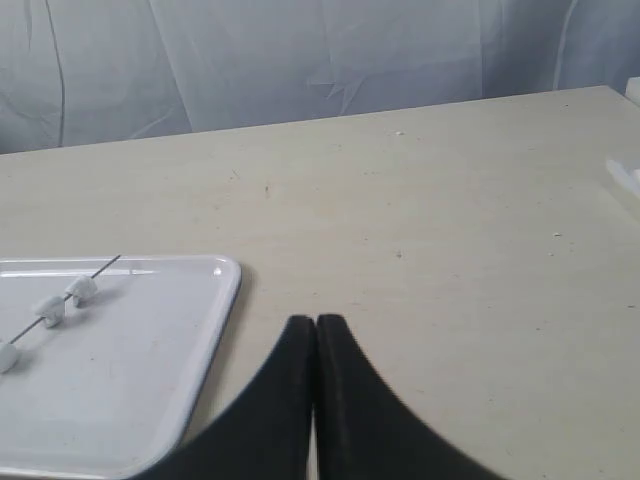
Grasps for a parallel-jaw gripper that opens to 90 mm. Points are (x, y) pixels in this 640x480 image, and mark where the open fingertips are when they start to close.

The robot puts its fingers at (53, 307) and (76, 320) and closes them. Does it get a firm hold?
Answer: Yes

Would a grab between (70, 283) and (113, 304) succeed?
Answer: Yes

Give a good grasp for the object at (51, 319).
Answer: [[23, 346], [102, 283]]

